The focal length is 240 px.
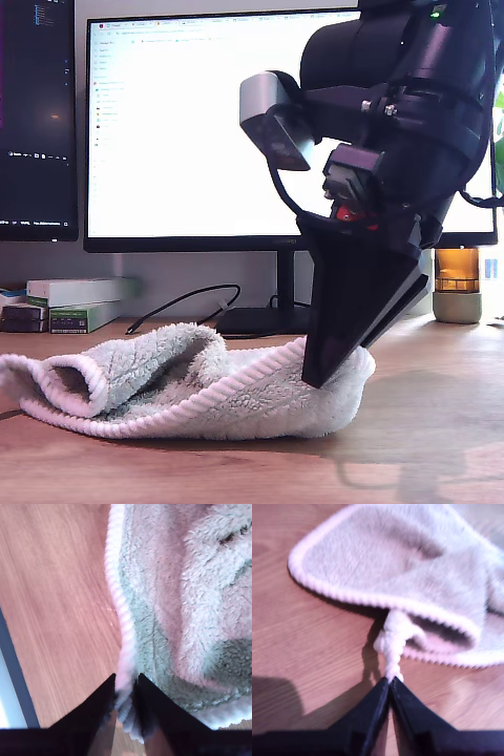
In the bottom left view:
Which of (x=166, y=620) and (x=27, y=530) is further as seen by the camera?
(x=27, y=530)

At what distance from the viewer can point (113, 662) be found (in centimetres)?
17.5

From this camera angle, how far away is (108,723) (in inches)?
3.86

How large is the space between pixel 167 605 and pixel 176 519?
0.055 metres

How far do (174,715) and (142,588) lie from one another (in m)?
0.089

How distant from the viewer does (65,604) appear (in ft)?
0.609

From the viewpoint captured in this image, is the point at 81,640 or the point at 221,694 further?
the point at 81,640

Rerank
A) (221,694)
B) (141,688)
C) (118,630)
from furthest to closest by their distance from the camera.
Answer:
(118,630)
(221,694)
(141,688)

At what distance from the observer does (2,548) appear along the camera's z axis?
20.2cm

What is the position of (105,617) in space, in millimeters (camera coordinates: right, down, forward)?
(-15, -9, 177)

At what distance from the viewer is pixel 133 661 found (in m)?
0.117

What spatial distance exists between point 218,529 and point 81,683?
14.0 centimetres

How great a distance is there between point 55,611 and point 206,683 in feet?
0.401

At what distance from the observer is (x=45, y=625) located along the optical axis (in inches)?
7.49

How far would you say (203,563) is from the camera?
142 mm

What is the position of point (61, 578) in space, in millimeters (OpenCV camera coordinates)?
(-51, -41, 187)

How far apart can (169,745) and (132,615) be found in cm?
8.1

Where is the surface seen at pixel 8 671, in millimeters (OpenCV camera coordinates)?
(-107, 38, 217)

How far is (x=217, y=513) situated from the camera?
0.141m

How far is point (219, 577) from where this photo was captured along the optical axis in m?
0.141

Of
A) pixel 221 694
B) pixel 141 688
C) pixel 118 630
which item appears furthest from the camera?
pixel 118 630

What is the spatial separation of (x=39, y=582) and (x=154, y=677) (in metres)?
0.119

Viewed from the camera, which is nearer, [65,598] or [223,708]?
[223,708]
